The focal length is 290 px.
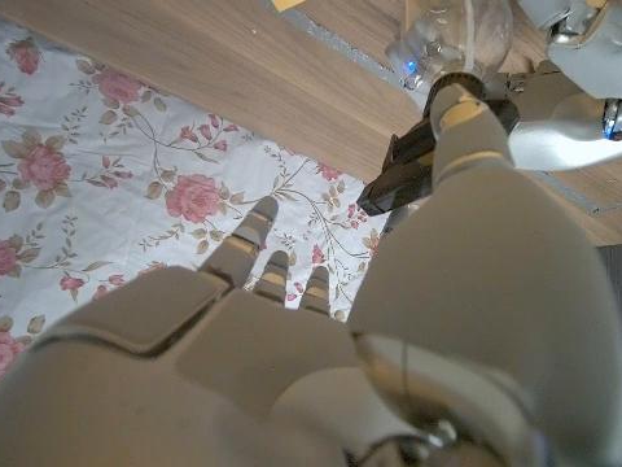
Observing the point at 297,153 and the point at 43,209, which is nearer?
the point at 43,209

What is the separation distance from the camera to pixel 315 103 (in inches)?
17.22

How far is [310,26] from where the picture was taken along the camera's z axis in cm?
32.6

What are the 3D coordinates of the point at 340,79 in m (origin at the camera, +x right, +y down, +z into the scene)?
(0.040, -0.186, 0.384)

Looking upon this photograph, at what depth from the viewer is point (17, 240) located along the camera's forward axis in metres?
0.443

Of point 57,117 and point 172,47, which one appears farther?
point 57,117

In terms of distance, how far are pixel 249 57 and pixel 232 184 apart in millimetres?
211

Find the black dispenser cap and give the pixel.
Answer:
(401, 175)

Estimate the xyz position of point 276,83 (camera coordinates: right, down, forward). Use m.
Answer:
(-0.046, -0.195, 0.424)

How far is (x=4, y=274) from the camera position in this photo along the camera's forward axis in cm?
43.4

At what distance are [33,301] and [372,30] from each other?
1.784 ft

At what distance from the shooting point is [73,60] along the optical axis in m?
0.487

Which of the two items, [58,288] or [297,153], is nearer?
[58,288]

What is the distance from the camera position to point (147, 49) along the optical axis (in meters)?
0.431

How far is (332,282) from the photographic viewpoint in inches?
23.60

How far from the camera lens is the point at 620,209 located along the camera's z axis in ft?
1.597

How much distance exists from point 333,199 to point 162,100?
1.119 ft

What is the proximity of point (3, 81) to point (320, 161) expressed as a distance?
0.470m

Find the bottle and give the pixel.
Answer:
(454,38)
